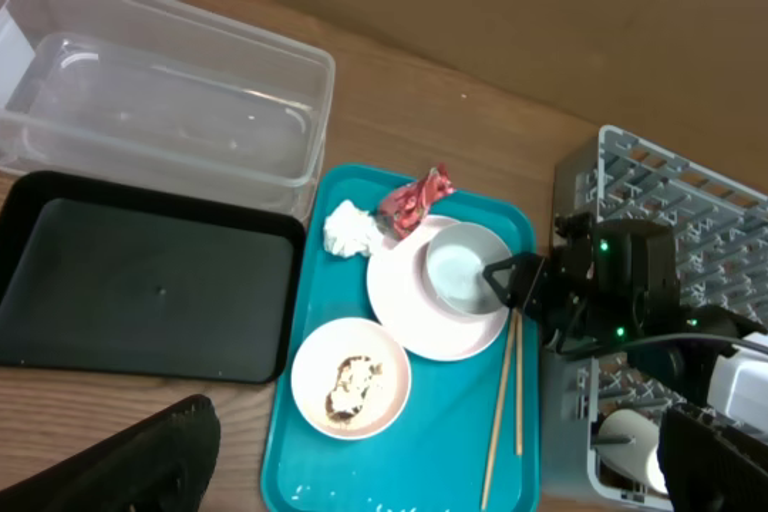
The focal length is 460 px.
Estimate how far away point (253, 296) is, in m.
0.50
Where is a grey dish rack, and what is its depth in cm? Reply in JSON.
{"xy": [760, 253], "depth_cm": 80.3}
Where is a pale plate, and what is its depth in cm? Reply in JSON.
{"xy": [444, 334], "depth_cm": 56.3}
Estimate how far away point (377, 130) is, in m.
0.64
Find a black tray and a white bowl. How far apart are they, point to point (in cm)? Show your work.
Black tray: pixel (141, 278), depth ~ 46.8 cm
White bowl: pixel (346, 339), depth ~ 49.0 cm
Difference across the image ~ 21.6 cm
Depth difference = 49.0 - 46.8 = 2.2 cm
Distance = sqrt(difference across the image**2 + depth difference**2) = sqrt(21.6**2 + 2.2**2) = 21.7 cm
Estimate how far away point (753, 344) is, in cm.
34.4
